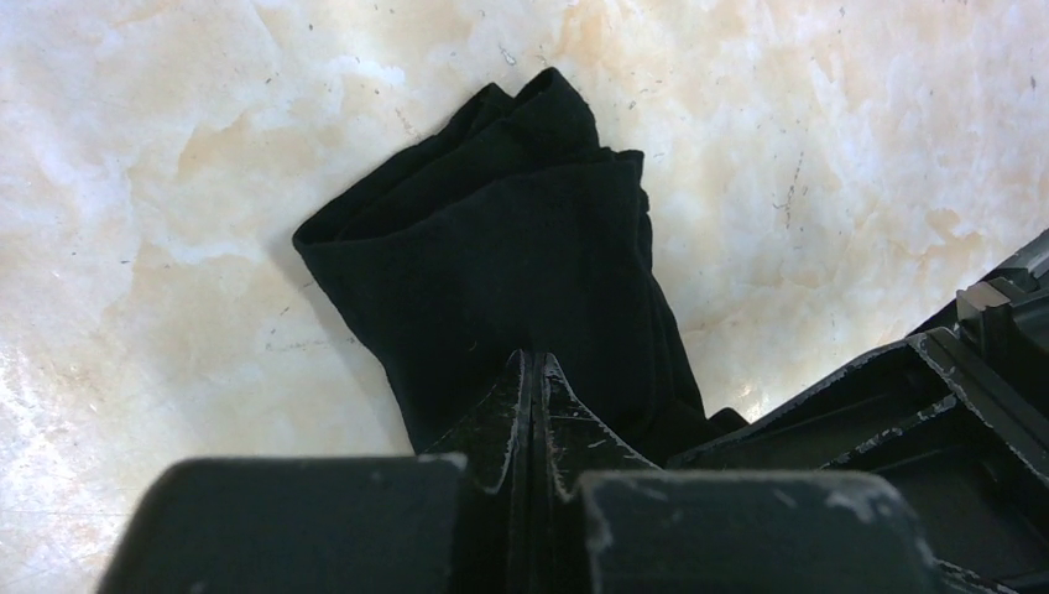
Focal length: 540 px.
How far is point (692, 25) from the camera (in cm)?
19.2
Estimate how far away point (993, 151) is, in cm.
28.2
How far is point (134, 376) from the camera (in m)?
0.13
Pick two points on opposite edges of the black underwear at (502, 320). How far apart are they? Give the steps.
Actual size ≈ 9.8 cm
Opposite edges: (391, 386), (651, 232)
Size in the image = sqrt((651 - 391)^2 + (386 - 232)^2) = 302 px
